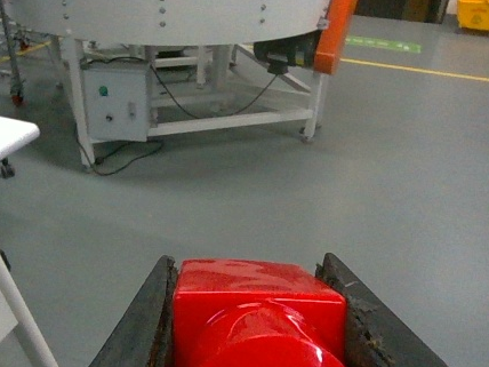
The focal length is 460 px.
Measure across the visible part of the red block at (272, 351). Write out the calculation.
True span ~ 2.9 cm
Edges: (175, 351), (344, 351)
Span in the image = 344 - 175 = 169 px
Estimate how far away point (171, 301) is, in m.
0.09
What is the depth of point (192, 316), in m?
0.08
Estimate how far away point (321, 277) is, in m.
0.10
